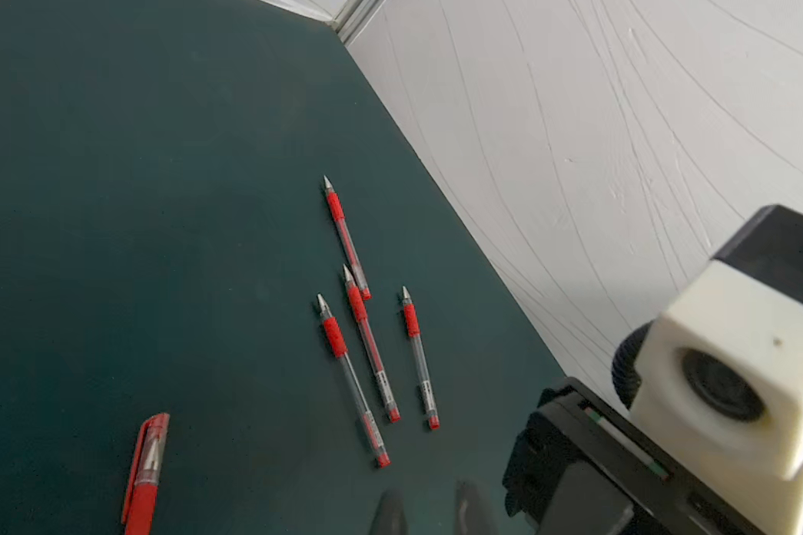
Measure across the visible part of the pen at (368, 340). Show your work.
Physical span: about 13.5 cm
Edge pixels: (343, 266), (396, 421)
Span in the image = sqrt((396 - 343)^2 + (421 - 266)^2) = 164 px
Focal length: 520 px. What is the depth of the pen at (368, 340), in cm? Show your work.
Distance = focal length * physical span / span in the image = 520 * 13.5 / 164 = 42.8 cm
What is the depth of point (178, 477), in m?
0.27
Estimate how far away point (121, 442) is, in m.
0.26
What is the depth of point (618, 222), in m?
0.66
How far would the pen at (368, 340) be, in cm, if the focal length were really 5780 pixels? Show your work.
Distance = focal length * physical span / span in the image = 5780 * 13.5 / 164 = 475.8 cm
